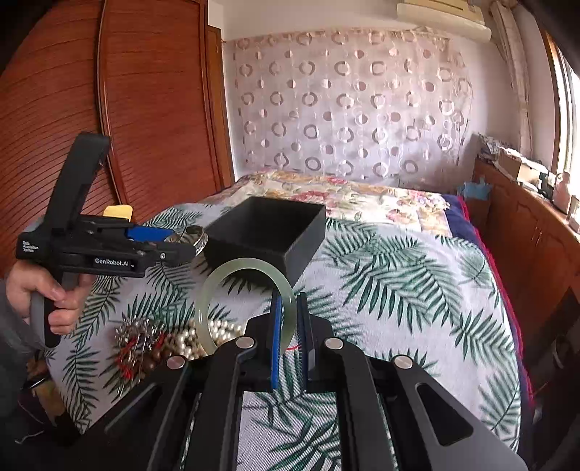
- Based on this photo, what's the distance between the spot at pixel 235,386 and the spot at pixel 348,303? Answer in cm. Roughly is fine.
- 20 centimeters
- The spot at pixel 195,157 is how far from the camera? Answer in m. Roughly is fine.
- 1.18 meters
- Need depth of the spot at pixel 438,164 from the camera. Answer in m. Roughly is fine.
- 1.59 meters
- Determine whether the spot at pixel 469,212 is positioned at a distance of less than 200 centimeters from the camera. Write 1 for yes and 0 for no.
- 1
